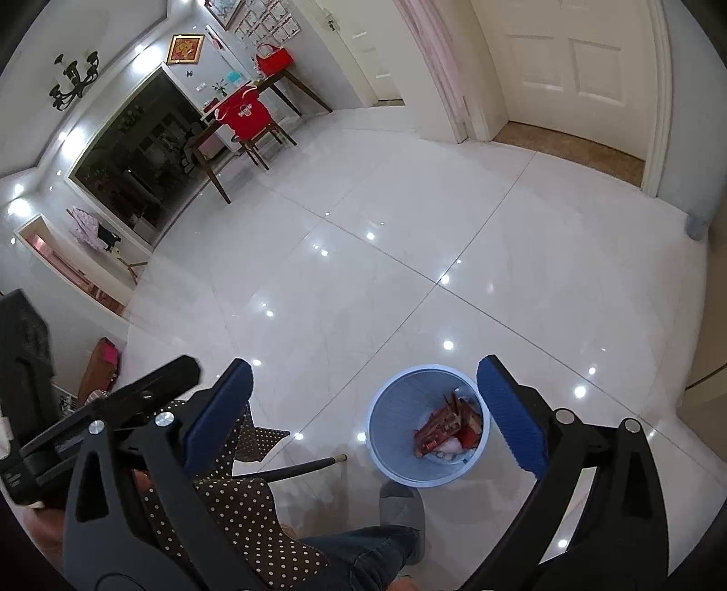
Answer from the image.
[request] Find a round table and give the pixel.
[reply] round table not visible
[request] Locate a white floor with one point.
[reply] [386, 282]
